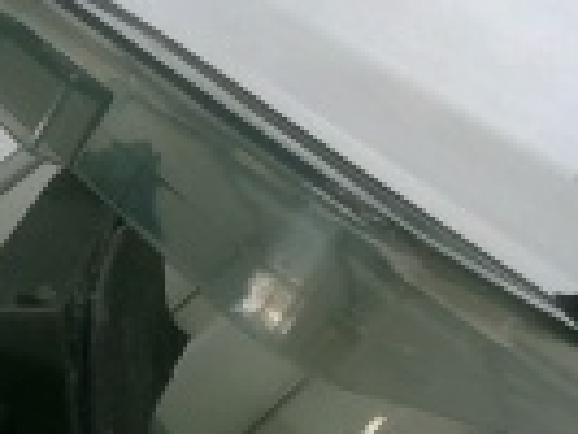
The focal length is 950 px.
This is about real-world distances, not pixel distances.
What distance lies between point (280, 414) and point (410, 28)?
15.0cm

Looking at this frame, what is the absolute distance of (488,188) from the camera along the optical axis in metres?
0.273

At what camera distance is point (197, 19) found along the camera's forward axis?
365mm

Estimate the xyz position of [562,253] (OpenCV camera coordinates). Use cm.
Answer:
(7.4, 1.0, 25.2)

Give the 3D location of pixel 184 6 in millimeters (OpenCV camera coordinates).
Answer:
(-40, -82, 373)

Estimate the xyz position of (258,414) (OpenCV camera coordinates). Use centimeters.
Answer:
(-0.8, 5.1, 24.2)

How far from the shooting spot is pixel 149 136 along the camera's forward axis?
0.091m

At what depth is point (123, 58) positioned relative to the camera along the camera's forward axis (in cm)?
9.6

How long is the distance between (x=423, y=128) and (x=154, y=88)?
212mm

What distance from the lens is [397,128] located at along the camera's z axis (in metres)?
0.299

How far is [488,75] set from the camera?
0.990 feet

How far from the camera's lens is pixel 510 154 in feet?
0.917

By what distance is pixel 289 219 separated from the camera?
0.084 meters

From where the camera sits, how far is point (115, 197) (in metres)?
0.092
